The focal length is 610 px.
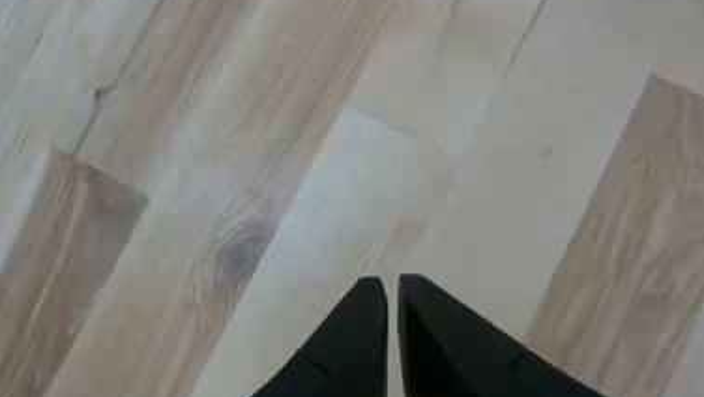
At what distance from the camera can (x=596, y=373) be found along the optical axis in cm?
19.5

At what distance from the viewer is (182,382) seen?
19.9 cm

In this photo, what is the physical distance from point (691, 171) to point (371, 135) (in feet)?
0.348

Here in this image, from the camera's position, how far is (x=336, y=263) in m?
0.202

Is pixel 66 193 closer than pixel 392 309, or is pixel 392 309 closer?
pixel 392 309

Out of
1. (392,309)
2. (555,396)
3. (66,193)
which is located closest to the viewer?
(555,396)

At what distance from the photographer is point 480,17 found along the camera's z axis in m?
0.211

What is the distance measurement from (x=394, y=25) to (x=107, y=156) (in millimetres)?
110

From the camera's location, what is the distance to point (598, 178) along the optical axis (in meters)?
0.203

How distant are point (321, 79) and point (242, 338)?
91 millimetres

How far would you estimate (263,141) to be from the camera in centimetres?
20.8

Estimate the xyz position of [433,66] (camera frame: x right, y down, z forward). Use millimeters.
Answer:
(28, -45, 209)

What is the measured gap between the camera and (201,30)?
0.213 metres

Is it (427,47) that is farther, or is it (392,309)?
(427,47)

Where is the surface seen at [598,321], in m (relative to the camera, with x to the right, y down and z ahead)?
(0.079, 0.039, 0.197)

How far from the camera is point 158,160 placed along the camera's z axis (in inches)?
8.19

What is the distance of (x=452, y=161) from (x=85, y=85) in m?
0.132

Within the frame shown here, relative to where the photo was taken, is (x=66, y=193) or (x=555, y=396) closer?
(x=555, y=396)

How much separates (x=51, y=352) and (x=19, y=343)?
0.012 m

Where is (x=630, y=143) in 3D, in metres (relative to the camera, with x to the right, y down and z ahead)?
(0.092, -0.018, 0.204)

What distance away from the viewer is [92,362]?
0.200 m

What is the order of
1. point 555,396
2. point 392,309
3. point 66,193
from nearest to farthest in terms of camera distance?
1. point 555,396
2. point 392,309
3. point 66,193

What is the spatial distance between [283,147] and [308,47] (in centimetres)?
3.6
